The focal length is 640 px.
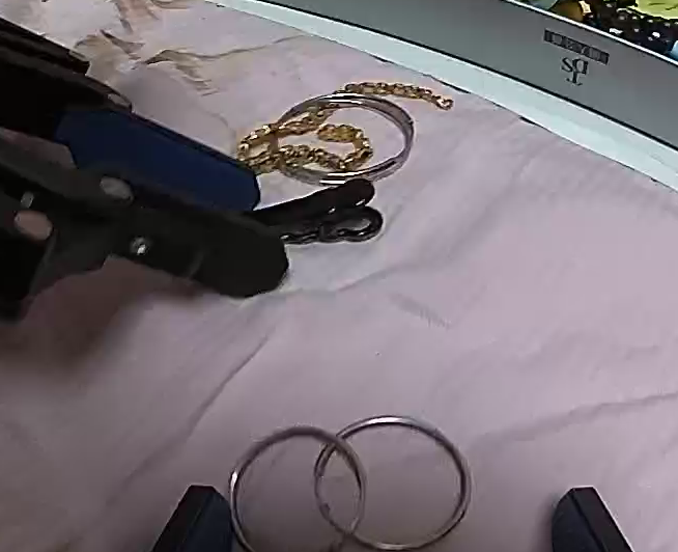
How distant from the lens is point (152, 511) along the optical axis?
0.112 meters

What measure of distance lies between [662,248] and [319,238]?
9.1 centimetres

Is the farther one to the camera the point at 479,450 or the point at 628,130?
the point at 628,130

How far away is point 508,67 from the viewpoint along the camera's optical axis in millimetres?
217

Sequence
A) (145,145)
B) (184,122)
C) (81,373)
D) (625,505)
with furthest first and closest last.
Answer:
(184,122) > (145,145) > (81,373) > (625,505)

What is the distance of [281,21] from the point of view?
25.5 cm

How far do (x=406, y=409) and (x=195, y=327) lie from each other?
0.051 meters

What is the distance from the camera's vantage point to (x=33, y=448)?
0.119m

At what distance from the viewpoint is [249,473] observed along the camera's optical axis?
0.118m

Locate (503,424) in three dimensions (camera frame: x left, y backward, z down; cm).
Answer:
(-3.3, -12.3, 3.0)

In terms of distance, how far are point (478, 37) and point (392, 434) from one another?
0.155m

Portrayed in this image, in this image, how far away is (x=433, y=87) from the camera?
0.216 m

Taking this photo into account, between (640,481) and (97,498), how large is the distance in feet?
0.352

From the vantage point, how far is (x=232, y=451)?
4.78 inches

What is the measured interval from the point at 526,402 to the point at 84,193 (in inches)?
3.81

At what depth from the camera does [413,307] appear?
14.5cm

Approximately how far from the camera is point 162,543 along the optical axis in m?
0.091

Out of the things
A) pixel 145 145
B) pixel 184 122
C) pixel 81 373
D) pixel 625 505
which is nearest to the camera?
pixel 625 505

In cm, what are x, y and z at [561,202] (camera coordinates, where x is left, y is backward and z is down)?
(-6.1, -16.8, -2.1)

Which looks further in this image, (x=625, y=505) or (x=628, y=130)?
(x=628, y=130)

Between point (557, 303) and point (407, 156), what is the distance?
0.067m

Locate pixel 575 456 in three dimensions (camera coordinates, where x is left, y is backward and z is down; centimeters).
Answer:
(-4.7, -11.7, 3.5)
